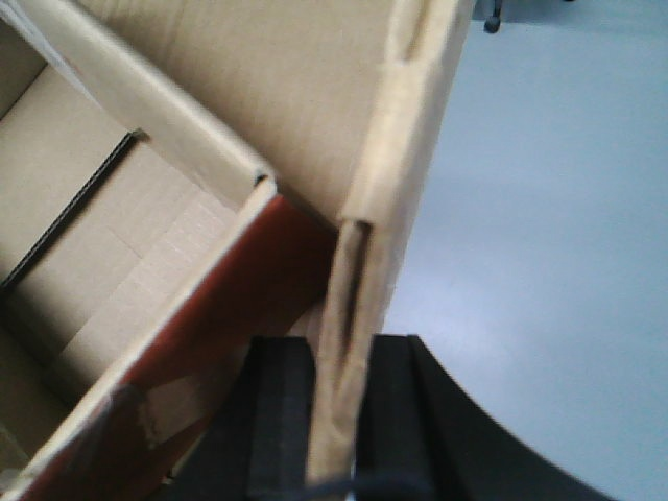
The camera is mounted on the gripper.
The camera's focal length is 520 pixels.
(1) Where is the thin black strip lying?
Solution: Inside the cardboard on the left
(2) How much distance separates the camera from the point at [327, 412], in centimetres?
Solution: 7.8 centimetres
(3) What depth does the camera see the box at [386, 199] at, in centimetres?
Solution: 8.4 centimetres
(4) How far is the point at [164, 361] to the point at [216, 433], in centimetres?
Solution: 4.1 centimetres
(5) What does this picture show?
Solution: It shows a close-up of open tan cardboard with a reddish-brown side, dark gripper-like parts at the bottom, and a smooth blue-grey surface beyond.
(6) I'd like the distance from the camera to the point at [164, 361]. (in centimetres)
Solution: 11.5 centimetres
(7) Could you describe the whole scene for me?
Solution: Open cardboard boxes or box flaps fill the left and middle of the view, with a reddish-brown surface on one of them and a thin black strip lying inside. Dark gripper-like parts poke in at the bottom, looking blurry. On the right is a plain, pale blue-grey surface with a soft shine.
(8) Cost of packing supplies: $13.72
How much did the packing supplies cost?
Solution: The packing supplies cost $13.72.
